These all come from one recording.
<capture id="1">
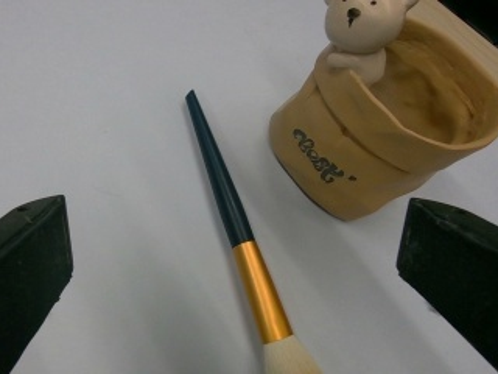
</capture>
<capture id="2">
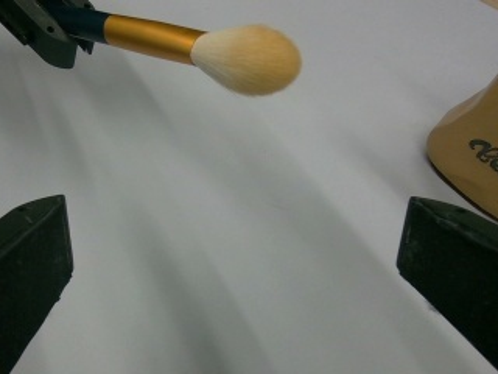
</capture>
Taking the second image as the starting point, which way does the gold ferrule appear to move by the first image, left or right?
right
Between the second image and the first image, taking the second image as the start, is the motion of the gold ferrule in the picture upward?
no
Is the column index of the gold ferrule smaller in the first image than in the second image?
no
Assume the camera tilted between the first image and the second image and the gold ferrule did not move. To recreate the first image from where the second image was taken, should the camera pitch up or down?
up
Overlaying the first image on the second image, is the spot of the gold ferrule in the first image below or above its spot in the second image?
below
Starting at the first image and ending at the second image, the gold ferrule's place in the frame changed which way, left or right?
left
